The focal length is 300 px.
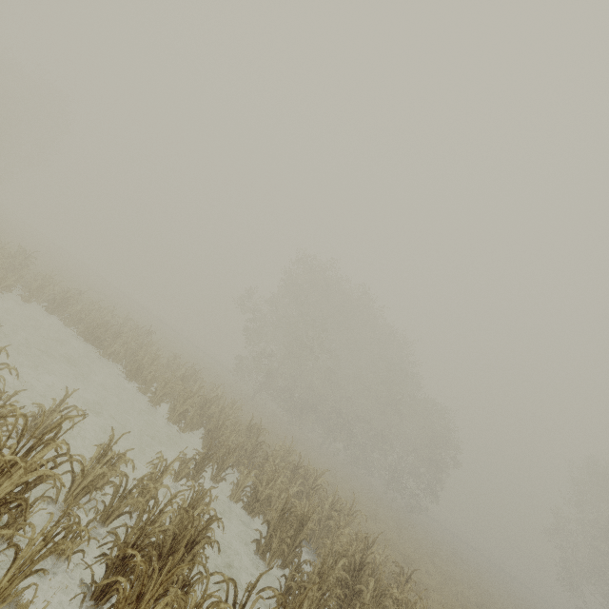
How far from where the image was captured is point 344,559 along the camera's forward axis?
7750 millimetres

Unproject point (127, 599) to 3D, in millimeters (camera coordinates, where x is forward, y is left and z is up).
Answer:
(2947, 1718, -2851)

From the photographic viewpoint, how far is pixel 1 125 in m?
32.8

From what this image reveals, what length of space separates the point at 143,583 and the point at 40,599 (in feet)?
10.1

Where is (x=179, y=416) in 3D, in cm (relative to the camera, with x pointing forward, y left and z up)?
(1285, 528, -472)

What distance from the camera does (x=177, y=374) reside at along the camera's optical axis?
17000 mm

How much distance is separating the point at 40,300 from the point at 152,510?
16.0 metres

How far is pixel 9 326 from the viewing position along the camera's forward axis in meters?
12.3

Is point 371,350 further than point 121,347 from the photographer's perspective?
Yes

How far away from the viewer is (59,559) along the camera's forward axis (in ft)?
14.8

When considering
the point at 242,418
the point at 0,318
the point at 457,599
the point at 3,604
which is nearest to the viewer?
the point at 3,604

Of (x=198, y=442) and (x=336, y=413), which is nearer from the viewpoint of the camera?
(x=198, y=442)

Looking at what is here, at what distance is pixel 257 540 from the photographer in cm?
804

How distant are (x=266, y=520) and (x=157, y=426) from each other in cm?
662

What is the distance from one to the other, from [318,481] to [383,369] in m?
22.2

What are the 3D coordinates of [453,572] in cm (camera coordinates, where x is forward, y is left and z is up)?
(1948, -953, -1714)

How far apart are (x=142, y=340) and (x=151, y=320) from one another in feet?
82.7

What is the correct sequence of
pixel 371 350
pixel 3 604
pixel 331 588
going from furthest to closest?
pixel 371 350
pixel 331 588
pixel 3 604

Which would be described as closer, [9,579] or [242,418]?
[9,579]

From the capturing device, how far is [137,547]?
449 cm

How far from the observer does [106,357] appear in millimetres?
16297
